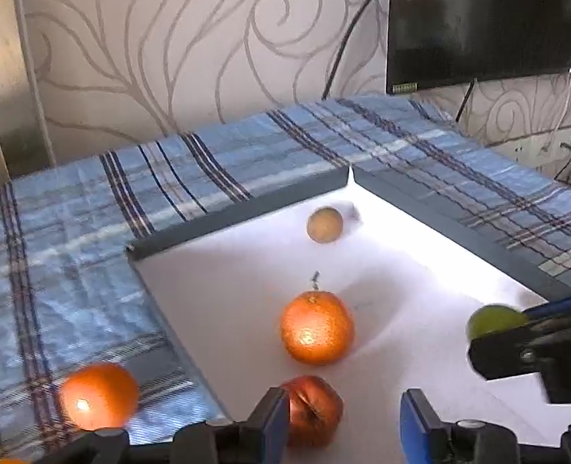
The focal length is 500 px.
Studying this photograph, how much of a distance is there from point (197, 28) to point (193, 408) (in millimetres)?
506

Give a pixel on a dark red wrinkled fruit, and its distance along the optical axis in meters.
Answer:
(314, 408), 0.205 meters

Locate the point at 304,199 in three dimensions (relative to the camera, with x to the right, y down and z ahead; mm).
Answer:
(13, -23, 356)

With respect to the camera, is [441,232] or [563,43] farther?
[563,43]

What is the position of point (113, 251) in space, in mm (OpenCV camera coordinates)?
(-132, 13, 369)

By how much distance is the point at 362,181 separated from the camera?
35.7 cm

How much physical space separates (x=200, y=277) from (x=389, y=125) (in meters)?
0.298

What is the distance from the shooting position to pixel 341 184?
36.6 centimetres

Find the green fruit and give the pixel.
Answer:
[492,321]

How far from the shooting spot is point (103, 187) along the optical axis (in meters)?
0.444

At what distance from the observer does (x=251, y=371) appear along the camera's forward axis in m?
0.253

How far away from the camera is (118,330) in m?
0.294

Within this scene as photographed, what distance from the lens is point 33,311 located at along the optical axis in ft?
1.036

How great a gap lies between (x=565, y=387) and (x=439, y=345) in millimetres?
141

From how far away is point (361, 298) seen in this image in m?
0.298

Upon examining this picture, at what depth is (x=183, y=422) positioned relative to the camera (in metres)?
0.234

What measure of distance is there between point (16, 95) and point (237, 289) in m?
0.363

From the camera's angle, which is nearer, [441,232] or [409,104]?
[441,232]

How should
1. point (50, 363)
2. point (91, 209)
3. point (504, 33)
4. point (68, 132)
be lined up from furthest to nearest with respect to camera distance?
point (504, 33) > point (68, 132) > point (91, 209) > point (50, 363)
